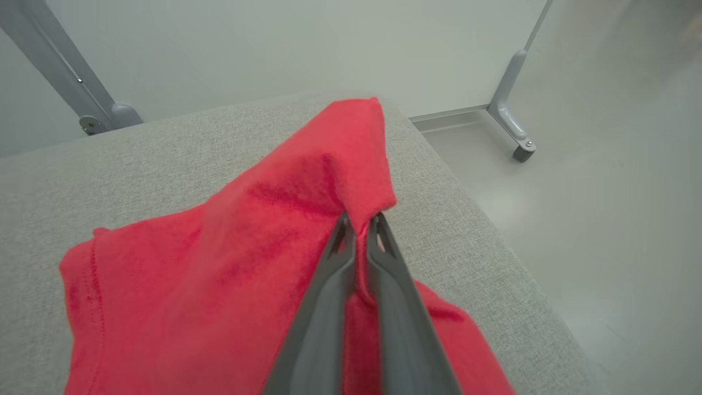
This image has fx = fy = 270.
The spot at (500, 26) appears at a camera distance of 22.9 inches.
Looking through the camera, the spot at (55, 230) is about 8.0 inches away.
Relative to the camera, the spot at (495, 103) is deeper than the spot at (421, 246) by 21.9 inches.
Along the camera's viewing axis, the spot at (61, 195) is 8.9 inches out.
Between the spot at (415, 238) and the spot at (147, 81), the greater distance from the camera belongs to the spot at (147, 81).
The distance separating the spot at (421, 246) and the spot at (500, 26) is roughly 24.4 inches.
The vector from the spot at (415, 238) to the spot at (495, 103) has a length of 28.8 inches.
